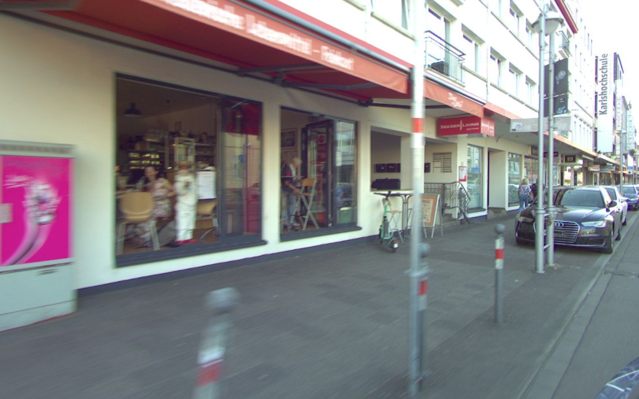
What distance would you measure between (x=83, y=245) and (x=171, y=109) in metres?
10.1

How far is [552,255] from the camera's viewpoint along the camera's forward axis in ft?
25.4

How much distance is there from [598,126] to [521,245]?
1639 inches

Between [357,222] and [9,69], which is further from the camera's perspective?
[357,222]

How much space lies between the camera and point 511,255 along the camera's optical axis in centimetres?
837

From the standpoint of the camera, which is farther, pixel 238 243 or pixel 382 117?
pixel 382 117

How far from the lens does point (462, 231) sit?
39.6ft

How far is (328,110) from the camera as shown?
831cm

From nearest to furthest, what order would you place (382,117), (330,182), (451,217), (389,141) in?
1. (330,182)
2. (382,117)
3. (451,217)
4. (389,141)

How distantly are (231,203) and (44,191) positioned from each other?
12.0ft

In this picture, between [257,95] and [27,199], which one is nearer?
[27,199]

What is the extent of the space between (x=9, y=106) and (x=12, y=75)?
0.32 meters

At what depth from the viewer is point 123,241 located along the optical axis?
6492 millimetres

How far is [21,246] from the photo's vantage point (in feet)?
12.4

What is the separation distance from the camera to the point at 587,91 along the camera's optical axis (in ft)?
127

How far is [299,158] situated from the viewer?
1058 cm

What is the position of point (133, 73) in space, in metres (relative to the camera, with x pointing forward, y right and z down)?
(5.16, -2.44, -1.59)

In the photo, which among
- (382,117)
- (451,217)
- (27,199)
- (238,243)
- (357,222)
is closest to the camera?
(27,199)

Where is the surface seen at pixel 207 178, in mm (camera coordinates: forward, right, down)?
(6416, -1794, -321)

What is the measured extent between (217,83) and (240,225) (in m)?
2.43

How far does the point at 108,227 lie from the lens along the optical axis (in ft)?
16.2

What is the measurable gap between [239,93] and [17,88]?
3.12 metres

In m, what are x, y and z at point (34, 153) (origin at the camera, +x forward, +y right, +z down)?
(3.84, -2.80, -0.43)
